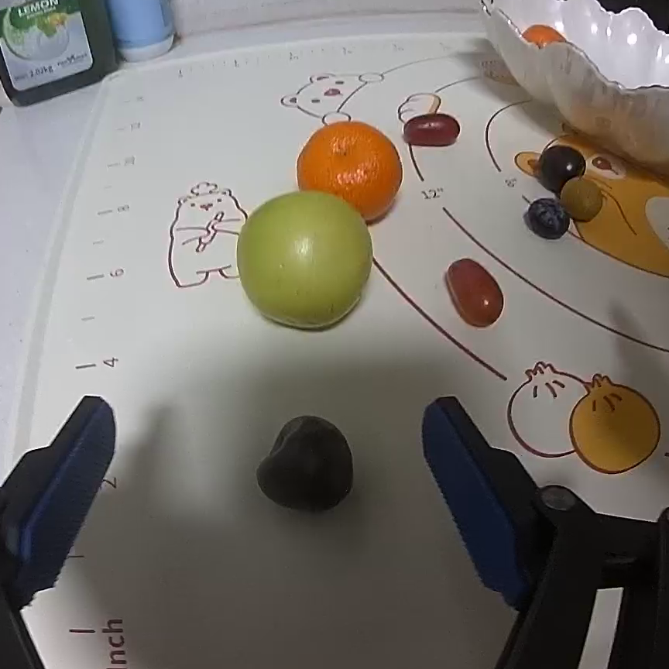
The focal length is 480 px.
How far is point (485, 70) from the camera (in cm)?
35.0
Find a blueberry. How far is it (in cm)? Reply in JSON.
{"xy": [546, 216], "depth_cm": 19.7}
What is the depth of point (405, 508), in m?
0.128
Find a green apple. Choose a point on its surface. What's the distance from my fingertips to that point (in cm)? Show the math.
Where the fingertips would meet: pixel (267, 400), depth ≈ 13.1 cm
Green apple: pixel (305, 248), depth ≈ 15.2 cm
Forward = object depth - fingertip depth = 15.2 - 13.1 = 2.1 cm
Right of the fingertips ≈ 1.2 cm
Down from the fingertips ≈ -4.4 cm
Total distance = √(forward² + right² + down²) = √(2.1² + 1.2² + (-4.4)²) = 5.0 cm
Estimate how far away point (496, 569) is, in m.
0.062
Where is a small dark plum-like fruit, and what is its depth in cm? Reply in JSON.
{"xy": [305, 471], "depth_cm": 11.8}
